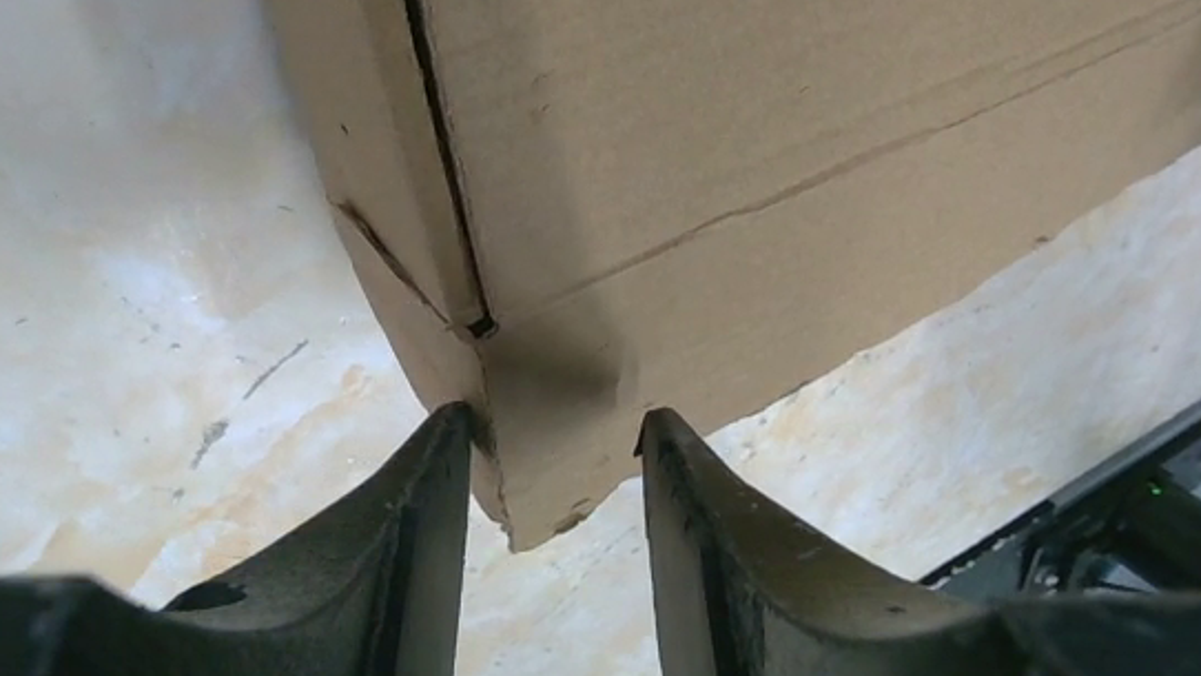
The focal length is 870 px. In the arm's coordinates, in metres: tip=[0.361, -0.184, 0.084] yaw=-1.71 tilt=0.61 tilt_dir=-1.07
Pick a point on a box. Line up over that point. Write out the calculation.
Box: at (688, 85)
Going straight down, the gripper lands at: (568, 429)
Offset right in the image ~ 0.018 m
Offset up in the image ~ 0.057 m
Image right, in the arm's axes = (cos(yaw), sin(yaw)) = (cos(-1.71), sin(-1.71)) = (-0.139, -0.990)
Image up, in the arm's axes = (-sin(yaw), cos(yaw)) = (0.990, -0.139)
Move = offset right * image right + offset up * image up = 0.018 * (-0.139, -0.990) + 0.057 * (0.990, -0.139) = (0.054, -0.026) m
Target = tip + move = (0.361, -0.184) + (0.054, -0.026) = (0.415, -0.210) m
Distance to move = sqrt(0.054**2 + (-0.026)**2) = 0.060 m
Already lined up (within 0.02 m)? 0.060 >= 0.02, so no
